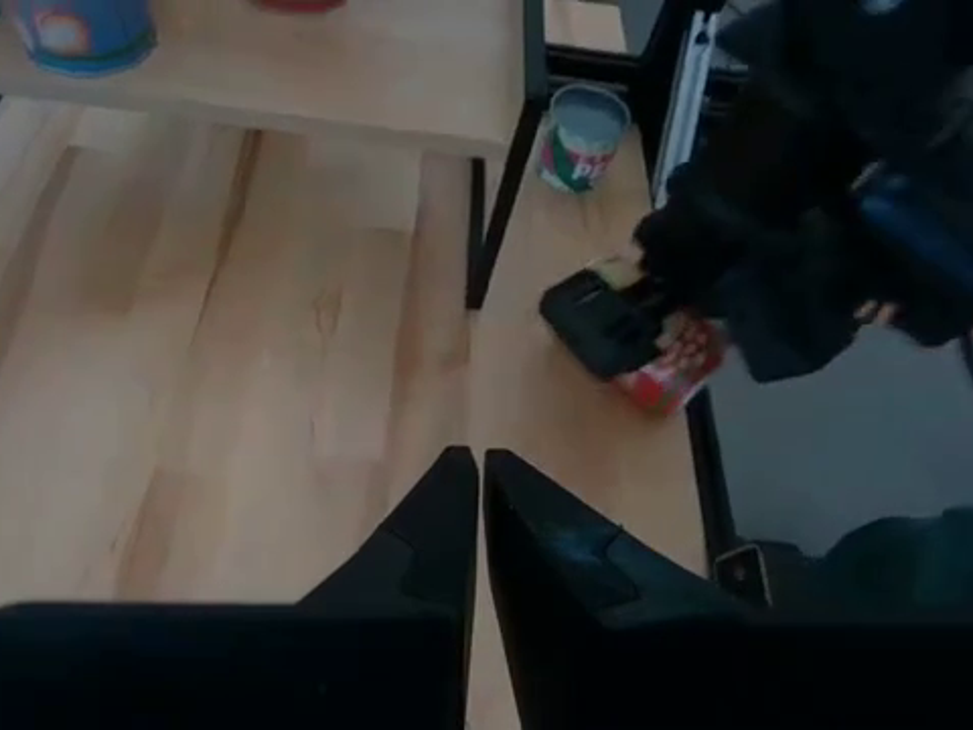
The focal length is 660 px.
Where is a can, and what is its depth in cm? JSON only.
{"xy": [588, 110], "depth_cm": 52.7}
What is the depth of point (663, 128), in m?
0.562
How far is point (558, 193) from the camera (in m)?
0.545
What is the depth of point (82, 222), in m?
0.474
